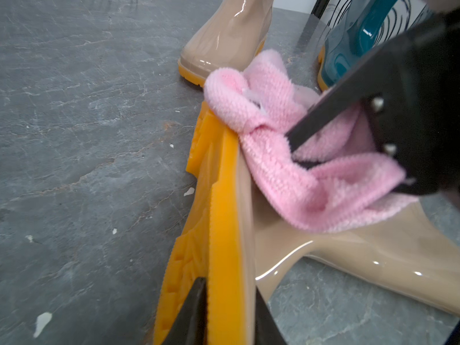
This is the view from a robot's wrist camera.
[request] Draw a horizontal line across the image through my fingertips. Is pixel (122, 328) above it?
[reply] No.
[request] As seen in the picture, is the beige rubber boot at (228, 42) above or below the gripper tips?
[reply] Above.
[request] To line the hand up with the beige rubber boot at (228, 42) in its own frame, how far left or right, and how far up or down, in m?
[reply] Right: 0.004 metres; up: 0.119 metres.
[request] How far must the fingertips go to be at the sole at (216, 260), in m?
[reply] 0.037 metres.
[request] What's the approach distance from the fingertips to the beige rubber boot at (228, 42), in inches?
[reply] 9.6 inches.
